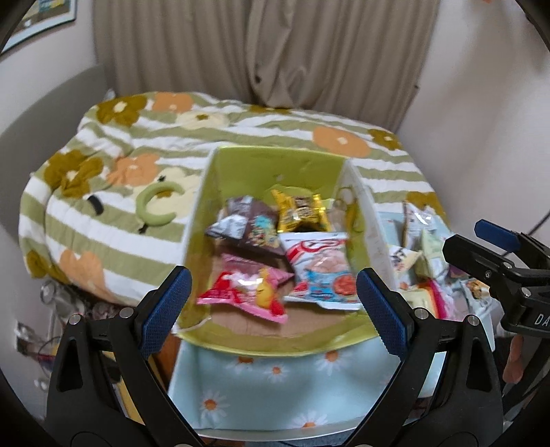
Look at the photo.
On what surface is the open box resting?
The open box is resting on a surface covered with a light blue, flower-patterned cloth.
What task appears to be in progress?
Packaged items appear to be being moved between the open box and the pile beside it.
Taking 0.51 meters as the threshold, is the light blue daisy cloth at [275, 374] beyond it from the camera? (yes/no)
no
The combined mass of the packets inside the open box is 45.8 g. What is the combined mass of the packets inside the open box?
The combined mass of the packets inside the open box is 45.8 g.
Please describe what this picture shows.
The picture shows a bedroom viewed from above a table, with black gripper parts at the lower edge and right side, an open box holding several colourful packets, more packets to its right, and a patterned bed and curtains behind.
